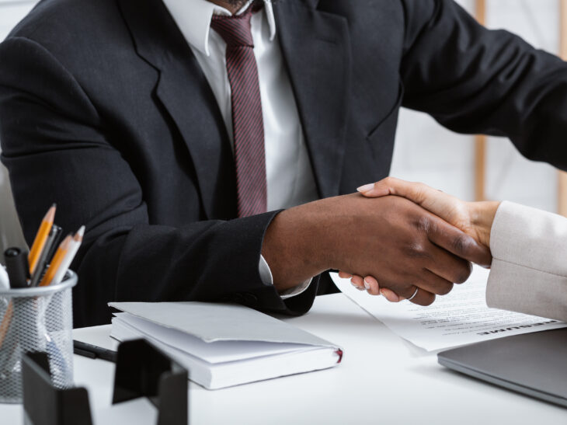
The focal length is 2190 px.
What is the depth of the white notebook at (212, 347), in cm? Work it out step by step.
Opposite edges: (116, 339), (328, 341)
Physical size across the view ≈ 21.1 cm
Size in pixels = √((328 − 116)² + (341 − 339)²) = 212 px
Distance from the camera = focal length × physical size ÷ size in pixels = 2190 × 21.1 ÷ 212 = 218.0 cm
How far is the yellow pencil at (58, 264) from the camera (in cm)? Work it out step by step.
Opposite edges: (71, 235), (45, 286)
Physical size across the view ≈ 5.5 cm
Size in pixels = √((71 − 45)² + (286 − 235)²) = 57 px
Distance from the camera = focal length × physical size ÷ size in pixels = 2190 × 5.5 ÷ 57 = 211.3 cm
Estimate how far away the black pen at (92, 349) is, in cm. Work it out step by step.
Opposite edges: (72, 345), (116, 358)
Physical size across the view ≈ 4.5 cm
Size in pixels = √((116 − 72)² + (358 − 345)²) = 46 px
Distance from the camera = focal length × physical size ÷ size in pixels = 2190 × 4.5 ÷ 46 = 214.2 cm
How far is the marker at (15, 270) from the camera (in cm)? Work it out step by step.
Opposite edges: (14, 246), (20, 288)
Physical size across the view ≈ 4.0 cm
Size in pixels = √((20 − 14)² + (288 − 246)²) = 42 px
Distance from the camera = focal length × physical size ÷ size in pixels = 2190 × 4.0 ÷ 42 = 208.6 cm
